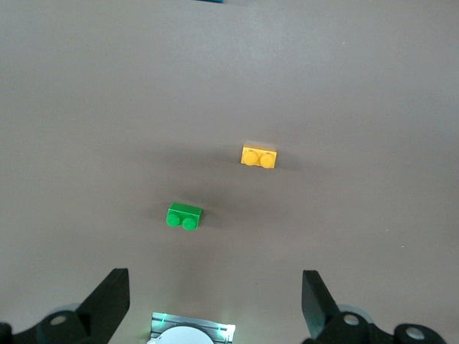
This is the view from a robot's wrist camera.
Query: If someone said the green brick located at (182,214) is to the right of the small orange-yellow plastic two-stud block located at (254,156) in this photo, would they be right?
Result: No.
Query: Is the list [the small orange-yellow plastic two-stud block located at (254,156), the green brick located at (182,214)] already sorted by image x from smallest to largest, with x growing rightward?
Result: No.
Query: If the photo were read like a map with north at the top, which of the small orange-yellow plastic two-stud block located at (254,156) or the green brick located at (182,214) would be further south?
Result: The green brick.
